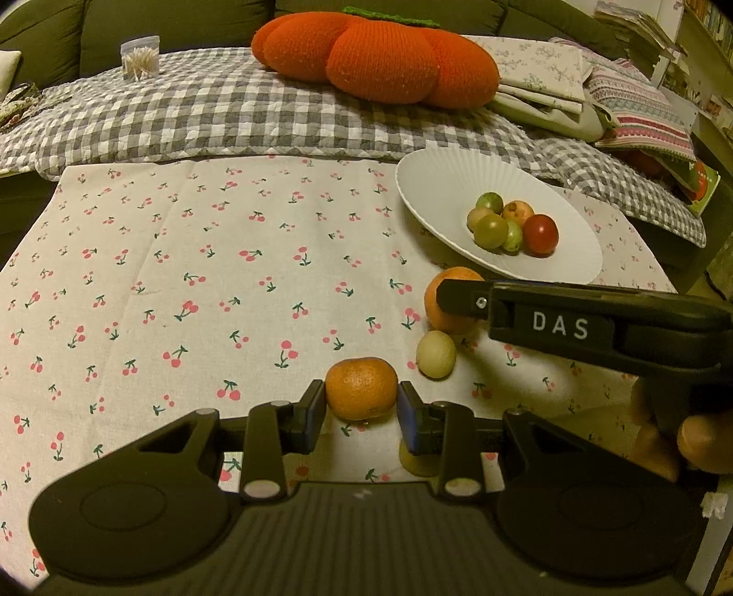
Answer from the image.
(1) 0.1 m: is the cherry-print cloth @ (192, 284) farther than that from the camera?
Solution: Yes
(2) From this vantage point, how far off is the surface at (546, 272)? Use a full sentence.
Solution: The scene depth at the surface at (546, 272) is 0.256 m.
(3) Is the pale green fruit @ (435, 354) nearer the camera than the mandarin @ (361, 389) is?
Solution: No
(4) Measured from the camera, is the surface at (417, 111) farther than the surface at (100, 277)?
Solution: Yes
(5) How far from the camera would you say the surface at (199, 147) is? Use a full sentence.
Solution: The camera is separated from the surface at (199, 147) by 0.309 m.
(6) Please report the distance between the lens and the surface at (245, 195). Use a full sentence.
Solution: The surface at (245, 195) is at a depth of 0.289 m.
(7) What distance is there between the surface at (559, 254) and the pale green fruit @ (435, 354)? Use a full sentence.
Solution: distance from the surface at (559, 254) to the pale green fruit @ (435, 354) is roughly 0.185 m
